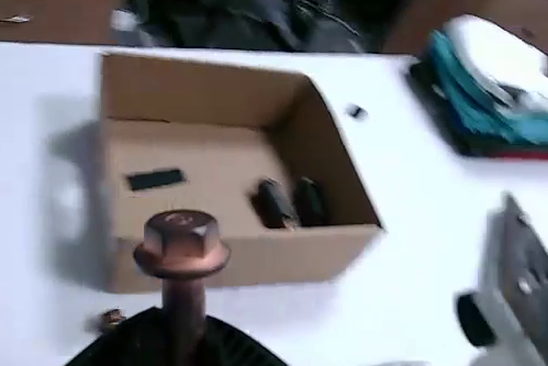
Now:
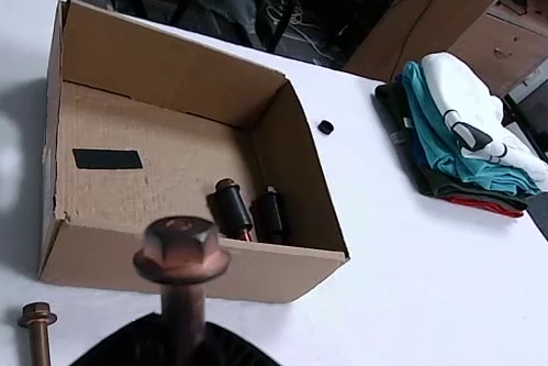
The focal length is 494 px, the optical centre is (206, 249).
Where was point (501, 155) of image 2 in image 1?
[543, 108]
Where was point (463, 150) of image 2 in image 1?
[502, 109]
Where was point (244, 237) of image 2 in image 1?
[284, 226]
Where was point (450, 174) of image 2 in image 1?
[491, 133]
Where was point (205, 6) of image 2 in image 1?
[236, 12]
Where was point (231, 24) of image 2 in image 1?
[262, 24]
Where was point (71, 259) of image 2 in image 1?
[133, 269]
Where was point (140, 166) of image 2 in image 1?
[183, 180]
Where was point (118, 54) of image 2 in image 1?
[150, 86]
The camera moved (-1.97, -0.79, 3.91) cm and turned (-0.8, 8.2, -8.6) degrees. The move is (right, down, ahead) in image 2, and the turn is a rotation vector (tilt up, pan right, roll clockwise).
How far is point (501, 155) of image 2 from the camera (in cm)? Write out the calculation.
Same point in image 1: (543, 108)
Lens distortion: small
Without the rotation = (543, 108) rotated by (0.8, -8.2, 8.6) degrees = (465, 155)
Parallax in x = 465 − 501 = -36 px
Pixels from centre = 465 − 206 = 259 px
Depth = (focal length × move right − pixels from centre × move ahead) ÷ parallax = (494 × (-1.97) − 259 × 3.91) ÷ (-36) = (-973.18 − 1012.69) ÷ (-36) = -1985.87 ÷ (-36) = 55.2 cm
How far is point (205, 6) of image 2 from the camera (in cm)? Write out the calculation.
Same point in image 1: (236, 12)
Lens distortion: small
Without the rotation = (236, 12) rotated by (0.8, -8.2, 8.6) degrees = (201, 6)
Parallax in x = 201 − 205 = -4 px, too small to triangulate
Depth by eye ≈ 271.3 cm
